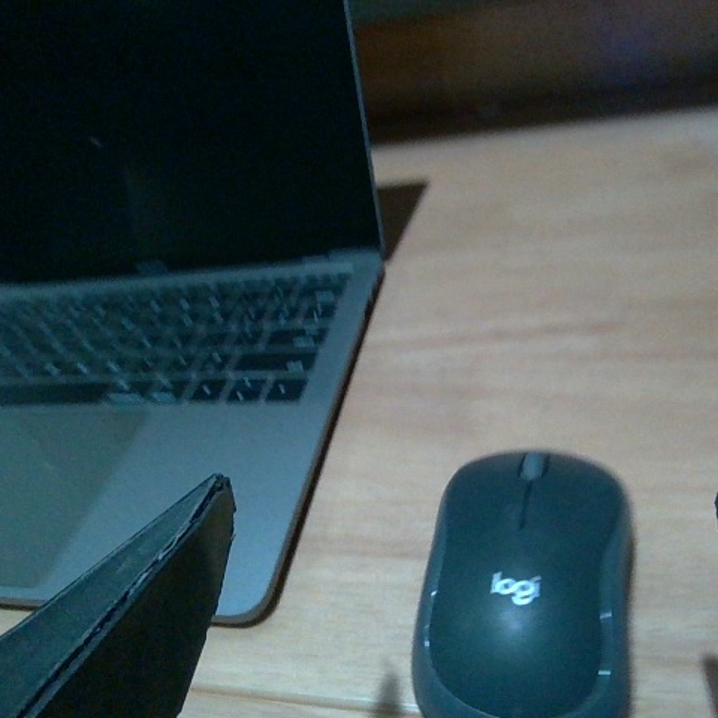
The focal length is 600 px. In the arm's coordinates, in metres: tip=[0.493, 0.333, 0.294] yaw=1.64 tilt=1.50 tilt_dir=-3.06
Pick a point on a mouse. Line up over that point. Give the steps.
Mouse: at (522, 587)
Where the gripper would land: (512, 693)
Offset right in the picture ≈ 0.007 m
Offset up in the picture ≈ 0.024 m
Picture right, in the arm's axes = (cos(yaw), sin(yaw)) = (cos(1.64), sin(1.64)) = (-0.069, 0.998)
Picture up, in the arm's axes = (-sin(yaw), cos(yaw)) = (-0.998, -0.069)
Move = offset right × picture right + offset up × picture up = 0.007 × (-0.069, 0.998) + 0.024 × (-0.998, -0.069) = (-0.024, 0.005) m
New position = tip + move = (0.493, 0.333) + (-0.024, 0.005) = (0.469, 0.338) m
Length of the move = √((-0.024)² + 0.005²) = 0.025 m
Lined up before moving (within 0.02 m)? 0.025 ≥ 0.02, so no
